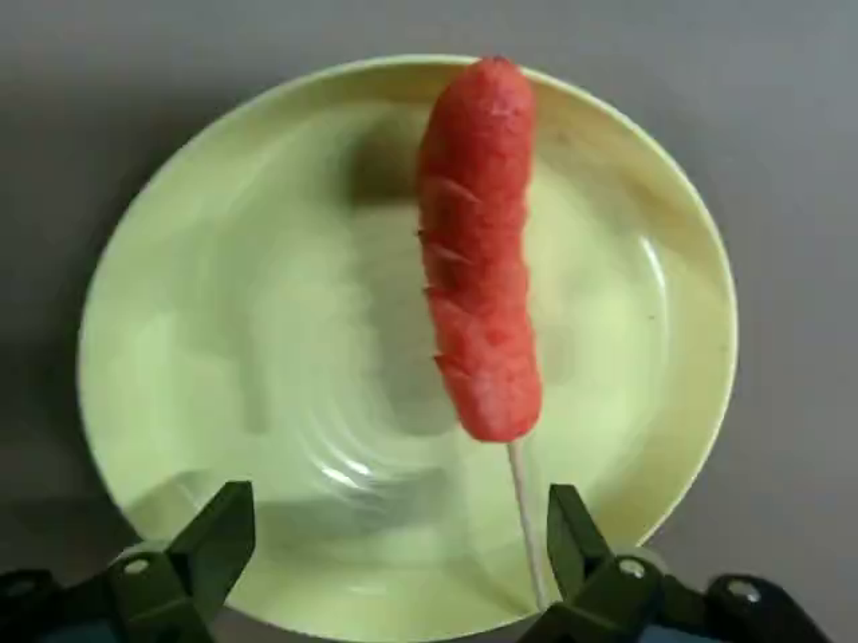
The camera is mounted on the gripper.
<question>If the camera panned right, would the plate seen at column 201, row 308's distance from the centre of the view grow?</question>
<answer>yes</answer>
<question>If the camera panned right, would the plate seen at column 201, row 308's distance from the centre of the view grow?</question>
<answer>yes</answer>
